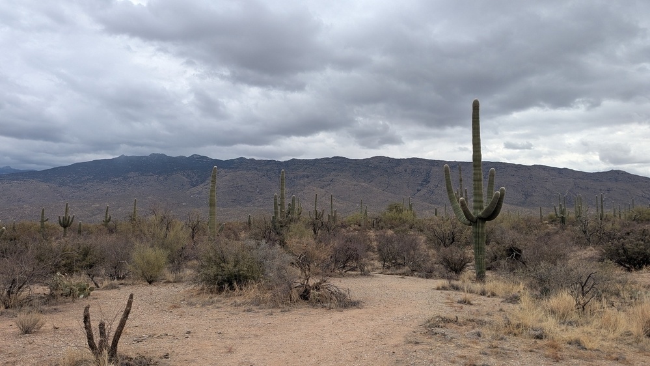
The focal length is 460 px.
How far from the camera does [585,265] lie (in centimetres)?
1310

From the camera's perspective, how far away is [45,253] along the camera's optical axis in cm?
1496

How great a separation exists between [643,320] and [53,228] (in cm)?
3937

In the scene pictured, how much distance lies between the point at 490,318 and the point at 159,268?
11309 millimetres

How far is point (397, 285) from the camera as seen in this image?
15.4m

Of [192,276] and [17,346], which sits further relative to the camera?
[192,276]

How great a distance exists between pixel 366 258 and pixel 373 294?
6.94 metres

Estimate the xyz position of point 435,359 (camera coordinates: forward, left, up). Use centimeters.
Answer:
(686, -167, -266)

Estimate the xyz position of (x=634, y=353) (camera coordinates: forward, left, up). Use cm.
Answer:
(723, -490, -271)

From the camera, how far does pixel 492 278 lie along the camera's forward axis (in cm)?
1559

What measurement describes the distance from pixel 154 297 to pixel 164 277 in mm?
3967

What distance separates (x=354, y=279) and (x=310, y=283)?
4.57 meters

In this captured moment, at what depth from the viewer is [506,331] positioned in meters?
8.27

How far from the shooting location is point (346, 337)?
27.1 feet

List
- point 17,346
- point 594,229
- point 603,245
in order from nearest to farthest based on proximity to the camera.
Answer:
point 17,346 < point 603,245 < point 594,229

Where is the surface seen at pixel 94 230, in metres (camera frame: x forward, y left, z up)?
(35.66, 18.03, -3.69)

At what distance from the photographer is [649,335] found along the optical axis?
8016 mm

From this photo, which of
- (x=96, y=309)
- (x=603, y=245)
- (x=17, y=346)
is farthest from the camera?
(x=603, y=245)

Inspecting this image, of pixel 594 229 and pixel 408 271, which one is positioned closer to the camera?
pixel 408 271

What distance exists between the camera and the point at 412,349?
24.3 ft

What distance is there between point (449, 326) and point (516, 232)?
17950 mm

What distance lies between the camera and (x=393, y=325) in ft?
30.2
